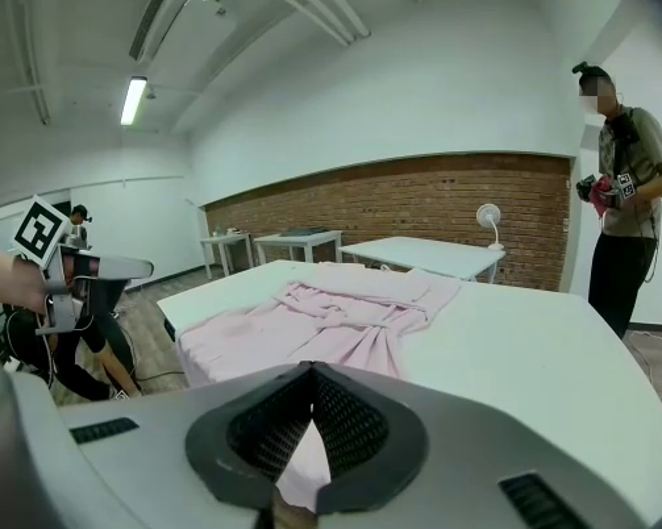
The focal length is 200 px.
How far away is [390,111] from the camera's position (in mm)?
1503

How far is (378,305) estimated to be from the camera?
0.438 metres

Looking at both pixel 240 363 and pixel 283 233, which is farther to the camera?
pixel 283 233

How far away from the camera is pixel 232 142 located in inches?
103.27

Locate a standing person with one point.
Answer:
(625,192)

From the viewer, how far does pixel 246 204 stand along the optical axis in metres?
2.992

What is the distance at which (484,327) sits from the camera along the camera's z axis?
1.071 ft

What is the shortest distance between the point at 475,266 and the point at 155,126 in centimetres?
522.2

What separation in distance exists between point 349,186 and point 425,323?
1.931m

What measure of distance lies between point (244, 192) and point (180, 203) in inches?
70.38

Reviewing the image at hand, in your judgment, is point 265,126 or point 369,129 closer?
point 369,129

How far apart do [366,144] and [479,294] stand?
173.5 centimetres

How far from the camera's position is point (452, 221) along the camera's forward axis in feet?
5.345

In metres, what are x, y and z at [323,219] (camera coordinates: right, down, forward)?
(-0.089, -0.537, 2.323)

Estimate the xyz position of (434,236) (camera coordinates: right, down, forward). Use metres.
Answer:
(0.959, -0.261, 1.739)

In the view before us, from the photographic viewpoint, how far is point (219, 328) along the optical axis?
0.377 m

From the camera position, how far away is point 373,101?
1.543 m
